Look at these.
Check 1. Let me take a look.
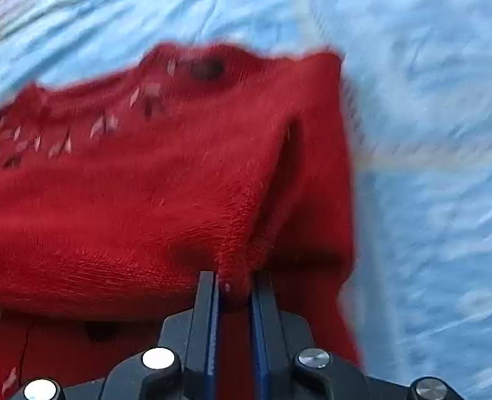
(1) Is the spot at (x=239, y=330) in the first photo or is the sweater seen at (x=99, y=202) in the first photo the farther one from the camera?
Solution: sweater seen at (x=99, y=202) in the first photo
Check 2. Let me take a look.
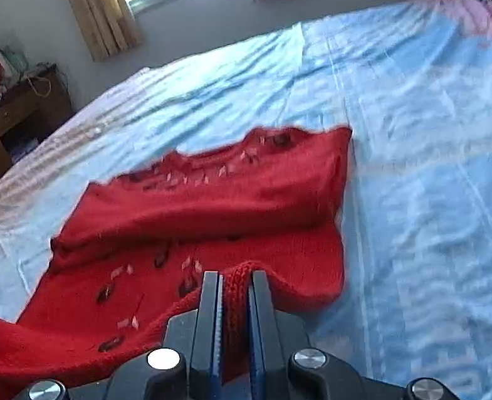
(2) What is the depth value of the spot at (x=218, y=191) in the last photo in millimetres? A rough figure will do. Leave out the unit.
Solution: 459
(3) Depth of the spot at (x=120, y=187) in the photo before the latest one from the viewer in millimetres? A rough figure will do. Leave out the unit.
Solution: 193
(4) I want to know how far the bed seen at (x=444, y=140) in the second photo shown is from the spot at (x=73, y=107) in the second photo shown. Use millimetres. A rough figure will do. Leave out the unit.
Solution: 2624
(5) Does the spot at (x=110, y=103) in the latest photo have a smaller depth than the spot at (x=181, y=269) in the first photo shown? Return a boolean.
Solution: false
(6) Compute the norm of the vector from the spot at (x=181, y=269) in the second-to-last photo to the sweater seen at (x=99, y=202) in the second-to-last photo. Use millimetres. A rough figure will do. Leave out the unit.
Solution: 71
